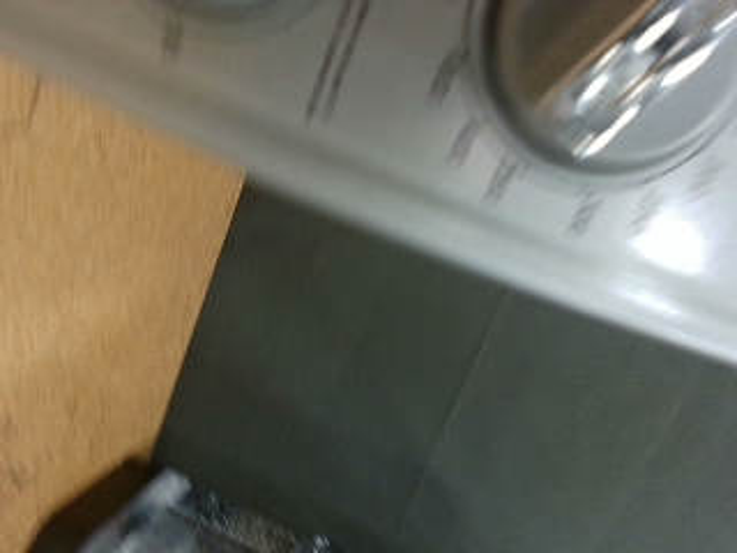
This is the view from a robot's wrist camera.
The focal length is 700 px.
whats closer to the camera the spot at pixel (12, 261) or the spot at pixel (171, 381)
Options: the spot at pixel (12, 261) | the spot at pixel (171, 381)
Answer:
the spot at pixel (12, 261)
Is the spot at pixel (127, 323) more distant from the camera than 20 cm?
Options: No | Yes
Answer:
Yes
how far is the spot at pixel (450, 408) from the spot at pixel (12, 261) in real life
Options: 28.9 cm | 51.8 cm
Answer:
28.9 cm
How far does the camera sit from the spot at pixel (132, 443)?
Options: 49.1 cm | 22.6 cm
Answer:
49.1 cm
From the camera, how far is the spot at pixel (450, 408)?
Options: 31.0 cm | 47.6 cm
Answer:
47.6 cm
